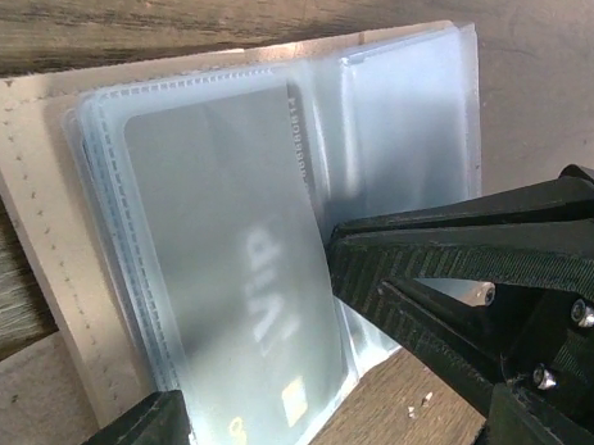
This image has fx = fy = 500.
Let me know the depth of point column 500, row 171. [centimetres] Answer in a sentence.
The distance from the camera to point column 500, row 171 is 26.3 cm.
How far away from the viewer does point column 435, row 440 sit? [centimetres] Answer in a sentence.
The z-distance from the camera to point column 435, row 440 is 21.7 cm.
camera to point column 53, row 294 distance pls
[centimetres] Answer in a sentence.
From the lens, point column 53, row 294 is about 8.5 cm away.
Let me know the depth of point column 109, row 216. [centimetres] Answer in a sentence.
Seen from the camera, point column 109, row 216 lies at a depth of 8.7 cm.
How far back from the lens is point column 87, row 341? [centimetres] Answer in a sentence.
Point column 87, row 341 has a depth from the camera of 8.9 cm.
